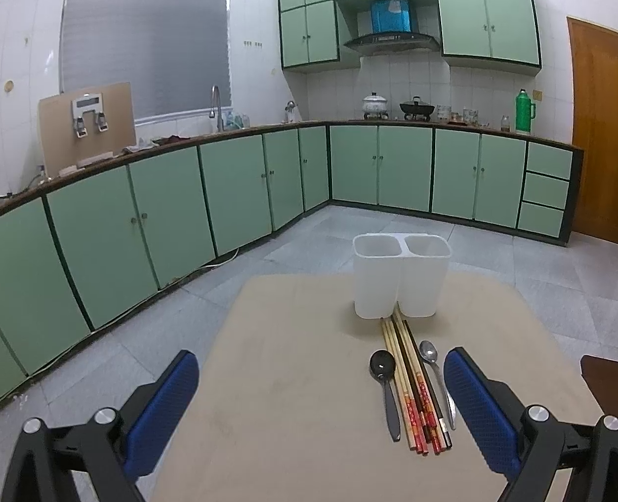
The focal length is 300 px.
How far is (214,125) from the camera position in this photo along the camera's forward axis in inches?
86.15

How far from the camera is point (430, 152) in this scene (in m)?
2.144

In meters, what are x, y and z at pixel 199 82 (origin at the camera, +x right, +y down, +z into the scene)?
(-0.850, -1.300, 1.959)

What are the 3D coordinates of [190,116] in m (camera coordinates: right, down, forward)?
(-0.891, -1.014, 1.993)

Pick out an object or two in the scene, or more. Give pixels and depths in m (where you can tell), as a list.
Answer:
- white two-compartment holder (400, 280): 0.451 m
- metal spoon (429, 352): 0.395 m
- brown stool (610, 387)
- beige tabletop (282, 421): 0.321 m

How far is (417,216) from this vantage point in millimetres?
2426

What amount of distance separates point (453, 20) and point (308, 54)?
137.1cm

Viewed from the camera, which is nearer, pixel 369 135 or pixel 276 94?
pixel 369 135

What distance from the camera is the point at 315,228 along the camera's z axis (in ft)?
7.626

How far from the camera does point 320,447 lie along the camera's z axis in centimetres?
28.5

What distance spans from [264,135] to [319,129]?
0.724m

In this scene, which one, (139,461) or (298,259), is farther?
(298,259)

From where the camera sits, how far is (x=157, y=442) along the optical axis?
0.239 feet

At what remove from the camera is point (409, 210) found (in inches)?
96.39

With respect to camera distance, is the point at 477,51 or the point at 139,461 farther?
the point at 477,51

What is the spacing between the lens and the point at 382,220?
240.9cm

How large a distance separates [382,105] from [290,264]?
5.532 ft

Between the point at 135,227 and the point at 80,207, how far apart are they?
0.319 m
